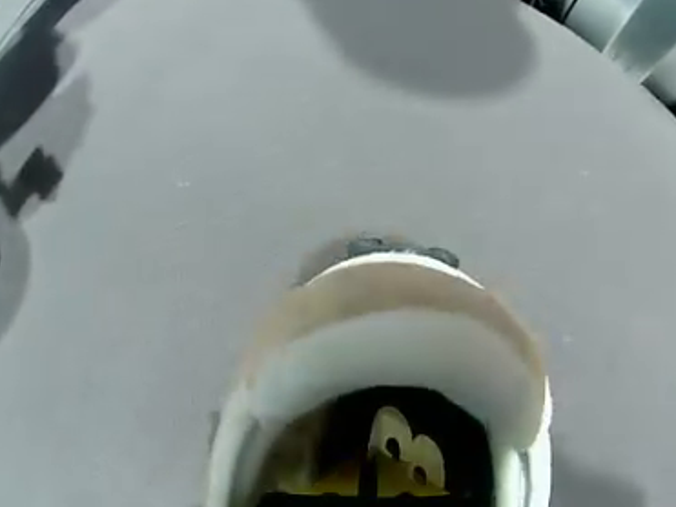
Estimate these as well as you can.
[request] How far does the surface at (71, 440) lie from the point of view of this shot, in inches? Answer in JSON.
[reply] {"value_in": 5.9}
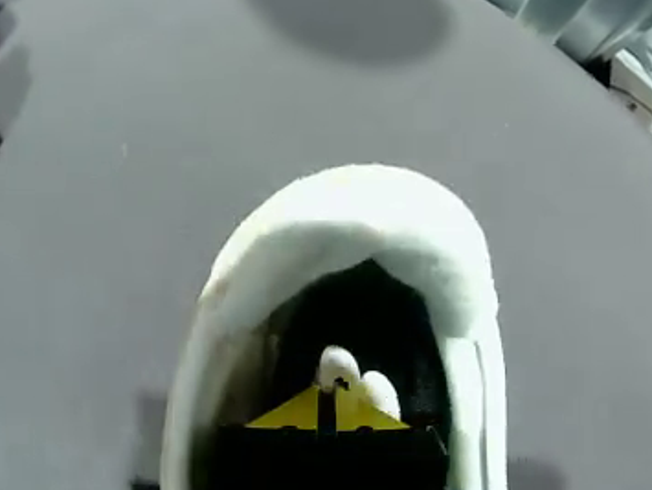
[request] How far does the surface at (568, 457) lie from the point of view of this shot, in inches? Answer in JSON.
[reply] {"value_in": 6.2}
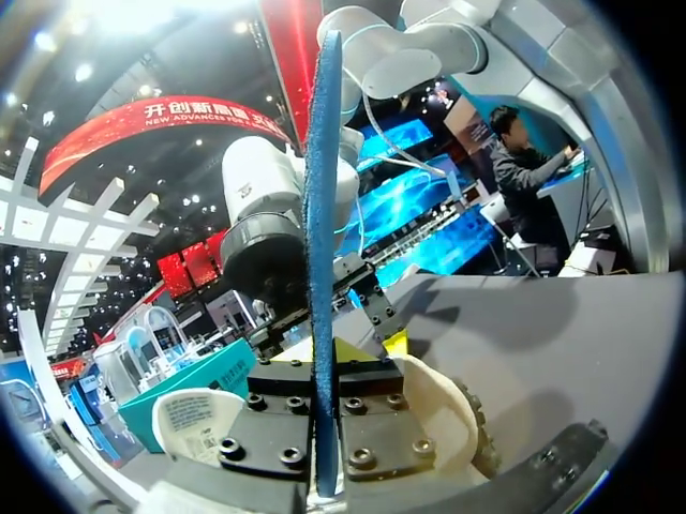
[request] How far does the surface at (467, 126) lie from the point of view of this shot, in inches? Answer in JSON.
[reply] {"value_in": 147.5}
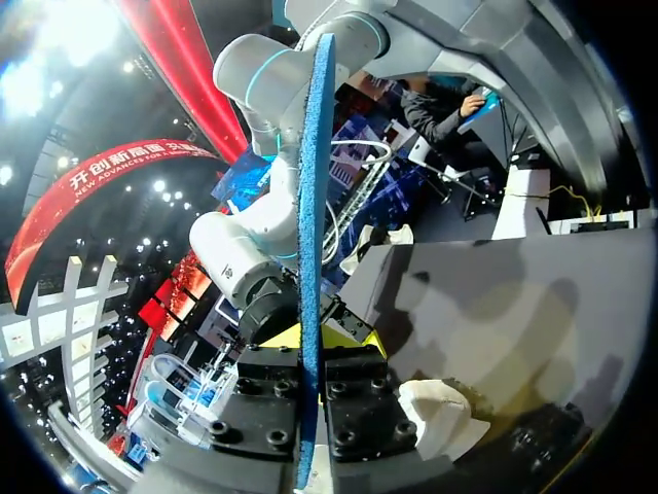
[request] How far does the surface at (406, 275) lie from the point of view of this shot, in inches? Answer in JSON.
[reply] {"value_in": 20.6}
